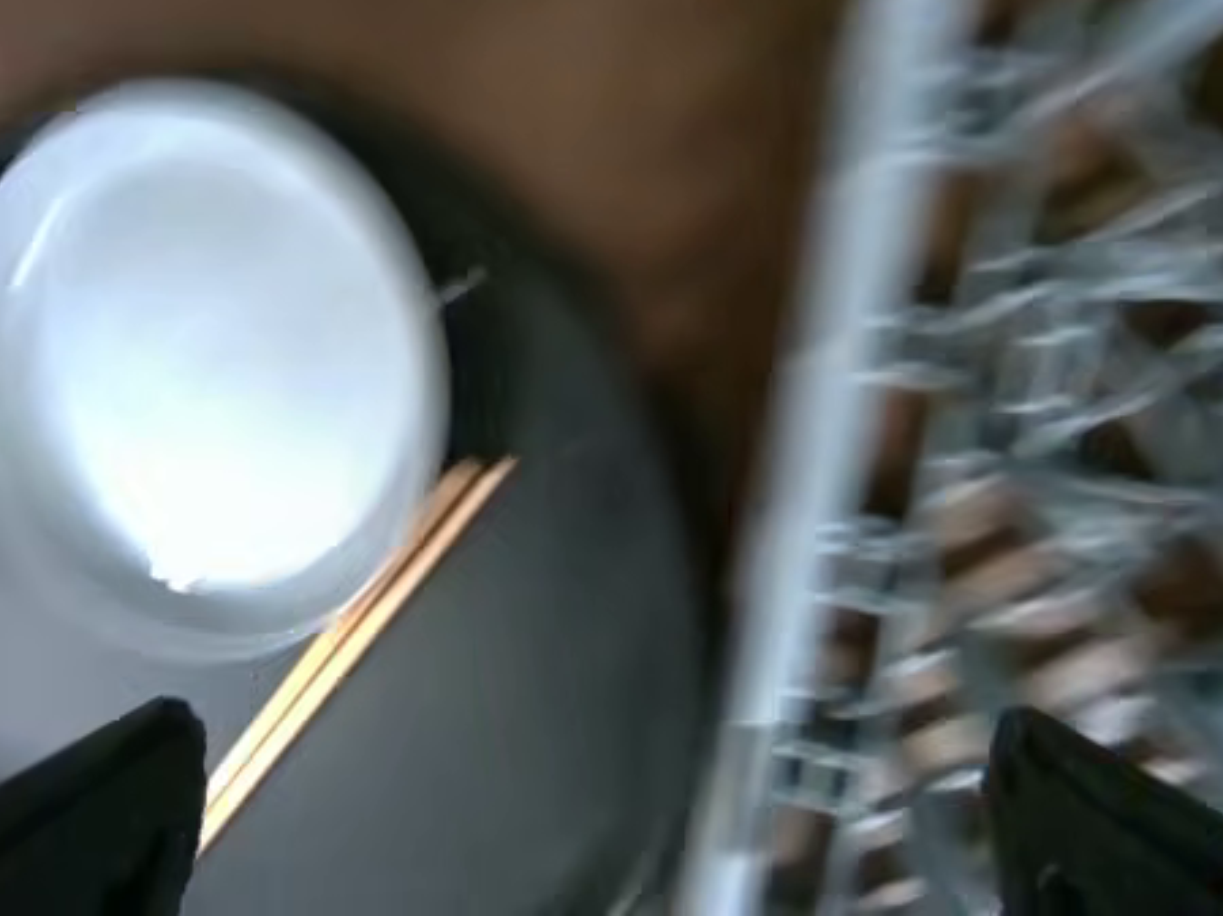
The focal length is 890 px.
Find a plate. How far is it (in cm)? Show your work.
Pixel: (194, 373)
Opposite edges: (0, 178), (384, 562)
Size in pixels = √((384 - 0)² + (562 - 178)²) = 543 px
Actual size ≈ 18.9 cm
Depth = focal length × actual size / size in pixels = 890 × 18.9 / 543 = 31.0 cm
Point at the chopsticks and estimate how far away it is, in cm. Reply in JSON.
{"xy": [341, 645], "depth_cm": 32.0}
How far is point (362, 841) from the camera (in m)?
0.33
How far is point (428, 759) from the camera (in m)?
0.32
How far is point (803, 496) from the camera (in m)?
0.18
